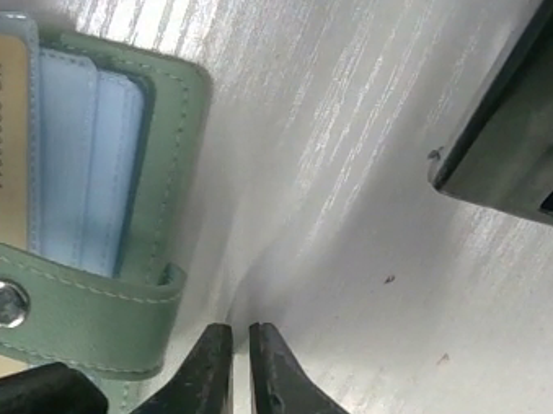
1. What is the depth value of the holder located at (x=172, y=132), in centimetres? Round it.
14 cm
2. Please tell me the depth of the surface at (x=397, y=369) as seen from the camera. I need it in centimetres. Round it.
15 cm
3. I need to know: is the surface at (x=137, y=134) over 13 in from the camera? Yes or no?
no
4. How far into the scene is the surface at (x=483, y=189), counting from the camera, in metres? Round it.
0.10 m
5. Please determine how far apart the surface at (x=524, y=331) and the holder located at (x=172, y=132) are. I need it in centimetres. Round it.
8 cm
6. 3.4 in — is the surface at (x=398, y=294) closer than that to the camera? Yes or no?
no
